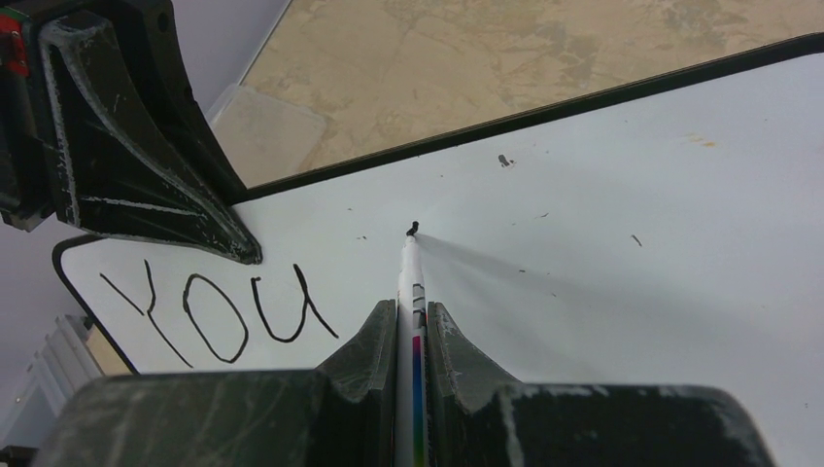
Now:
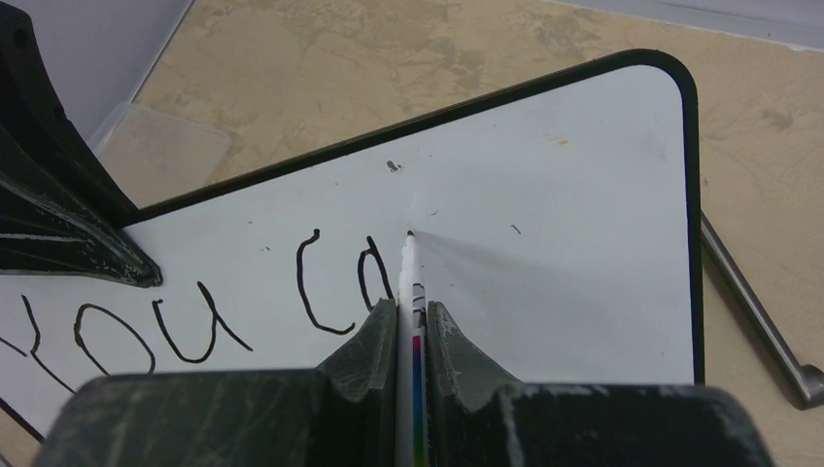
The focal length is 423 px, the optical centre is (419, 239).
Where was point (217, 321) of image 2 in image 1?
[307, 304]
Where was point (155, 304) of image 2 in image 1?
[254, 281]
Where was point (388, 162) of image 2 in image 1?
[499, 157]
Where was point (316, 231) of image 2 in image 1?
[415, 223]
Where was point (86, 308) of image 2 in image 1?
[195, 278]
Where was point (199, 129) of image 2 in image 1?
[298, 112]
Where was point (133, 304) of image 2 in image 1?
[235, 278]
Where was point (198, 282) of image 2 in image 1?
[294, 264]
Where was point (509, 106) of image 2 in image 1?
[652, 98]
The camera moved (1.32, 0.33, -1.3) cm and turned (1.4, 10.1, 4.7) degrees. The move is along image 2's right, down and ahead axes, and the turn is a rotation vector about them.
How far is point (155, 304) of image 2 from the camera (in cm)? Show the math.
Same point in image 1: (254, 281)
Lens distortion: small
With the camera's turn undone = (254, 281) rotated by (-1.4, -10.1, -4.7) degrees = (165, 314)
Shift in x = 165 − 155 = 10 px
Pixels from centre = 165 − 419 = -254 px
Depth = (focal length × move right − pixels from centre × move ahead) / shift = (423 × 1.32 − (-254) × (-1.3)) / 10 = (558.36 − 330.2) / 10 = 228.16 / 10 = 22.8 cm
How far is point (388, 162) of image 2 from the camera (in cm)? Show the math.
Same point in image 1: (499, 157)
Lens distortion: small
With the camera's turn undone = (499, 157) rotated by (-1.4, -10.1, -4.7) degrees = (417, 166)
Shift in x = 417 − 388 = 29 px
Pixels from centre = 417 − 419 = -2 px
Depth = (focal length × move right − pixels from centre × move ahead) / shift = (423 × 1.32 − (-2) × (-1.3)) / 29 = (558.36 − 2.6) / 29 = 555.76 / 29 = 19.2 cm
